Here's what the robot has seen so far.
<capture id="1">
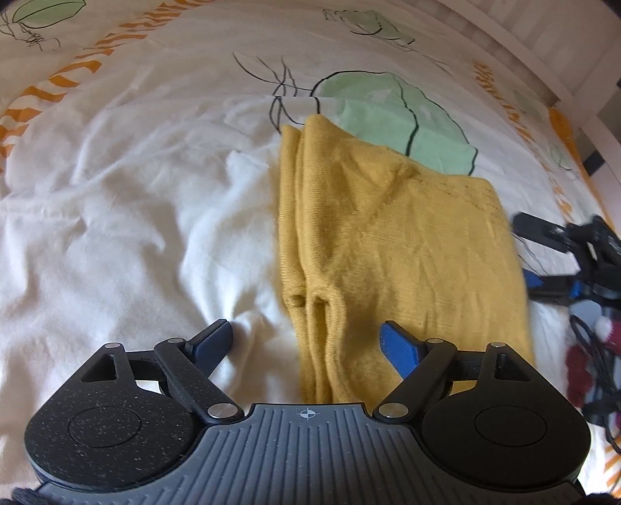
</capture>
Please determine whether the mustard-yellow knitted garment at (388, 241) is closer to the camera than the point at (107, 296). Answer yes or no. No
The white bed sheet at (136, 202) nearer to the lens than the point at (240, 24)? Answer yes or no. Yes
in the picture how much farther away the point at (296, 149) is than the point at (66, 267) The point at (296, 149) is 0.080 meters farther back.
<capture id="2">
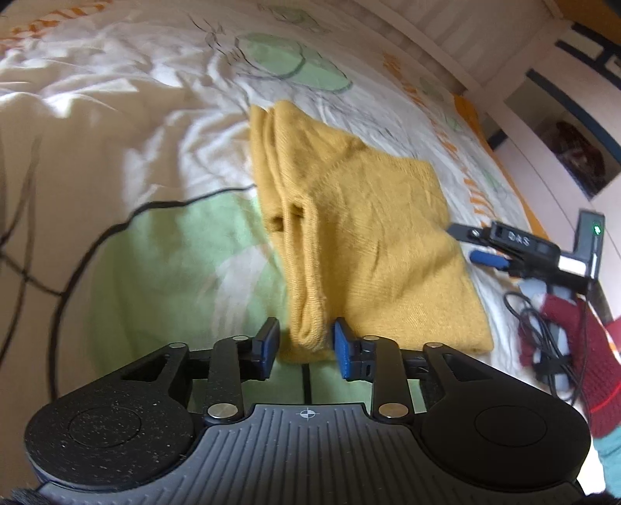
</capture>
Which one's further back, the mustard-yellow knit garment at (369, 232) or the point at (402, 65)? The point at (402, 65), it's more distant.
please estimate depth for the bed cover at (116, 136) The depth is 0.141 meters.
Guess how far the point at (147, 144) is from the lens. It's roughly 0.158 meters from the lens.
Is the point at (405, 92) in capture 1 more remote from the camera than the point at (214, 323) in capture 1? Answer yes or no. Yes
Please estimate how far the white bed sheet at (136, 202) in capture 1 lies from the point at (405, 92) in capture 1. I'd say 0.384 meters.
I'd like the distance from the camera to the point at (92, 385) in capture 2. Roughly 0.058 meters from the viewpoint.
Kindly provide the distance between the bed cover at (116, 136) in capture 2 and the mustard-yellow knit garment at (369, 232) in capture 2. Approximately 0.179 meters.
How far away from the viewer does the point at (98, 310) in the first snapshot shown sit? It's about 0.114 meters away.
